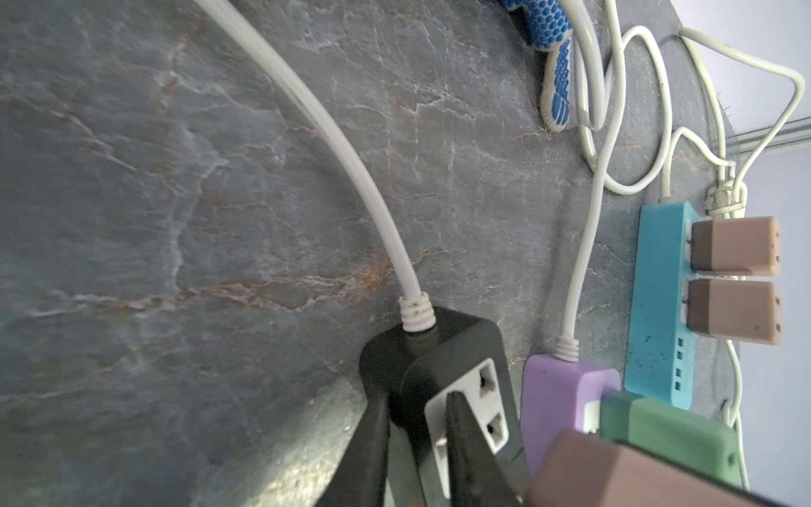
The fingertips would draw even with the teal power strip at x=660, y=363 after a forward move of 9.7cm.
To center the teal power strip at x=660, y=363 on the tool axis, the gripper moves 19.6cm right and 8.6cm down.
